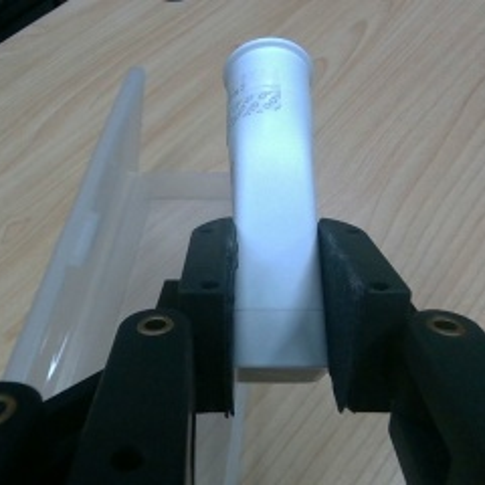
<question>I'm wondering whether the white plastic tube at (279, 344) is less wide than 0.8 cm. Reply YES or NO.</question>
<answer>NO</answer>
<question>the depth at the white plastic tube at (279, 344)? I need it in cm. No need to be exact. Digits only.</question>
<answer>9</answer>
